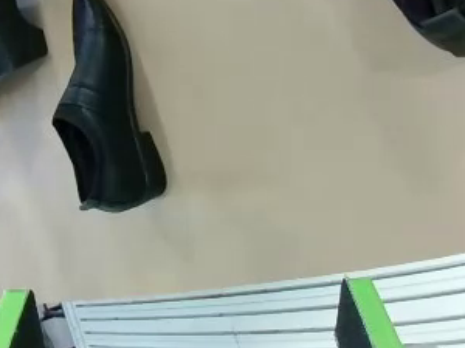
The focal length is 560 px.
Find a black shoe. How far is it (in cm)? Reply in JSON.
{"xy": [115, 160], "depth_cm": 59.7}
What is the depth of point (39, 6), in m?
0.790
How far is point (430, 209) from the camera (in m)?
0.418
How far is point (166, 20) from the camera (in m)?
0.602
